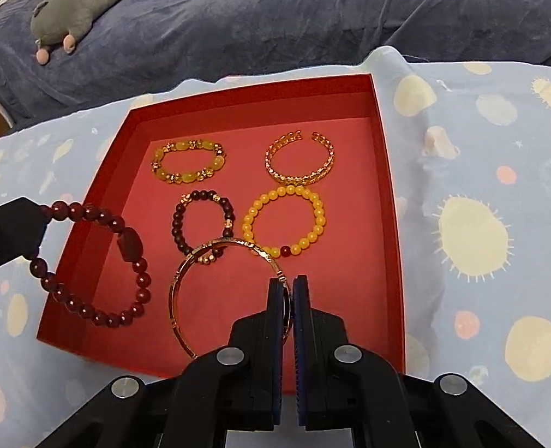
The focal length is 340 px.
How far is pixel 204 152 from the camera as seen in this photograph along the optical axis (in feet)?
1.050

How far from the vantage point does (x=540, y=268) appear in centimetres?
18.7

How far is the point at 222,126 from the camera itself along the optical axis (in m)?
0.322

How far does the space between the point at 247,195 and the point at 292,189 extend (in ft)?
0.126

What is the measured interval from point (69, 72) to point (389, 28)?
914 mm

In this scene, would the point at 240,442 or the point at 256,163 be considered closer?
the point at 240,442

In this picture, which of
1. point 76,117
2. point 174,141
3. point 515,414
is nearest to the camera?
point 515,414

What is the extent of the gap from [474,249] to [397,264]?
0.080 m

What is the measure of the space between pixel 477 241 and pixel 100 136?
0.433 meters

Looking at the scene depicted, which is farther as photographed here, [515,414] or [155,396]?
[515,414]

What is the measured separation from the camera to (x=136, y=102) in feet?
1.341

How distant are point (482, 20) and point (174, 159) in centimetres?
74.3

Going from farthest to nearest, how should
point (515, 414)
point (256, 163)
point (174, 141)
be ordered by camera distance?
point (174, 141) → point (256, 163) → point (515, 414)

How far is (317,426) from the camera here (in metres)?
0.069

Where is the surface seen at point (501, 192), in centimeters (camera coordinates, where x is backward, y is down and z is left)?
(-22.5, -2.3, -17.9)

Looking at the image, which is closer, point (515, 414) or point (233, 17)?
point (515, 414)

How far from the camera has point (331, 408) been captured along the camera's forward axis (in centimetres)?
6.9

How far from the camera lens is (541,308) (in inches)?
6.79

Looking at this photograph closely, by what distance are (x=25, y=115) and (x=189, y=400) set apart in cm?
134.9

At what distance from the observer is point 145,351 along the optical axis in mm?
224

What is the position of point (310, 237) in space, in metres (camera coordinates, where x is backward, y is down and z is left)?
(-0.239, 0.010, -0.025)

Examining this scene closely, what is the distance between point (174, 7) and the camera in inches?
29.26

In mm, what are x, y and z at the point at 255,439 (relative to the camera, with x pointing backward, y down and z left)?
(-179, 134, 14)
